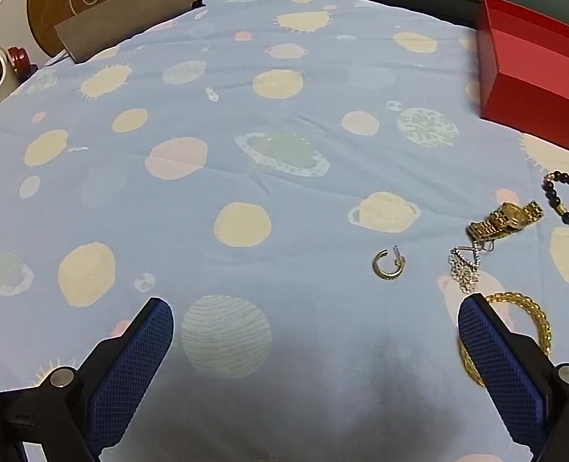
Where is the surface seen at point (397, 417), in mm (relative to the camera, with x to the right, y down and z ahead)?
(52, 91, 149)

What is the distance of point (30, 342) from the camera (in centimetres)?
17.6

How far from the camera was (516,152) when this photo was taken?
9.41 inches

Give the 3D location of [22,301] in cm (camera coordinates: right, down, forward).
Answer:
(-17.8, 5.1, 19.1)

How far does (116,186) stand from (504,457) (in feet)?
0.968

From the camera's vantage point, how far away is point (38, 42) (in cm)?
71.2

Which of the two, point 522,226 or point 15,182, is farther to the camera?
point 15,182

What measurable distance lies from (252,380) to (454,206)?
0.534 feet

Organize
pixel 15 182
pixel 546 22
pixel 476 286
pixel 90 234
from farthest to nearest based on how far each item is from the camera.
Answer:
pixel 546 22 > pixel 15 182 > pixel 90 234 > pixel 476 286

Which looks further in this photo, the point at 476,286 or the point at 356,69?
the point at 356,69

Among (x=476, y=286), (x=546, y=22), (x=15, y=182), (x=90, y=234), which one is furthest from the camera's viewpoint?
(x=546, y=22)

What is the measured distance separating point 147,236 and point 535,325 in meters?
0.241

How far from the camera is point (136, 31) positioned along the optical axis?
39.0 cm

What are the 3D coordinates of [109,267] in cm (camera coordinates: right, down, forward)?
(-10.9, 2.4, 20.3)

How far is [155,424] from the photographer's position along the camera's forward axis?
153mm

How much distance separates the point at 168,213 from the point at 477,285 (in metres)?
0.195

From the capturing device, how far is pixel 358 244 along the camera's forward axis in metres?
0.204

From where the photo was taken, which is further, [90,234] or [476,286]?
[90,234]

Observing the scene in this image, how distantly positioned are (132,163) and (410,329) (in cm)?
22.2

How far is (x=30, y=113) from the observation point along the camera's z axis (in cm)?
31.2

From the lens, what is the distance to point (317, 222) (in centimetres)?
21.4

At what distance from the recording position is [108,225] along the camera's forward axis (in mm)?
221

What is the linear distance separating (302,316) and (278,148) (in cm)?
12.6
